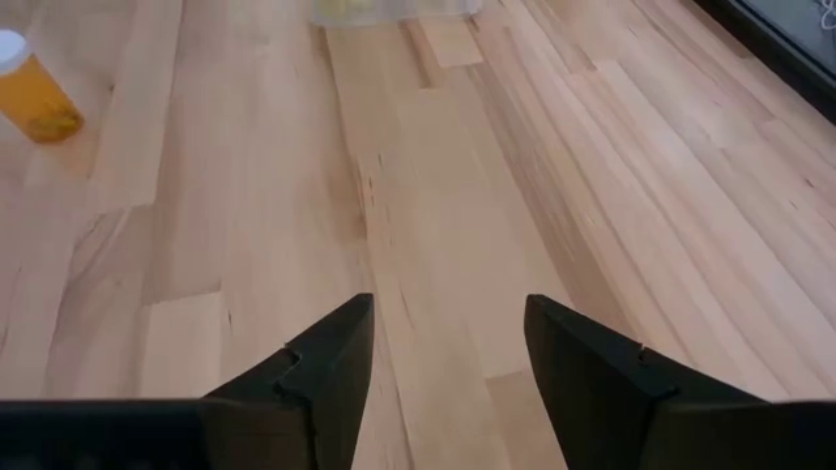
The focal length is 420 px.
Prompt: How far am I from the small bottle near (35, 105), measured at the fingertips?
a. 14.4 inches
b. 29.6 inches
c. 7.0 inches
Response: a

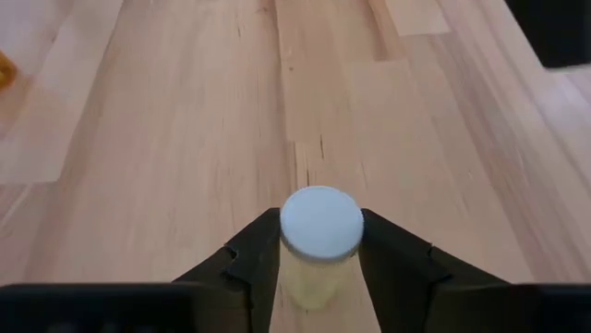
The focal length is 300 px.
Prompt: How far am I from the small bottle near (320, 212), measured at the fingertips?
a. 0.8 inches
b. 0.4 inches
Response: b

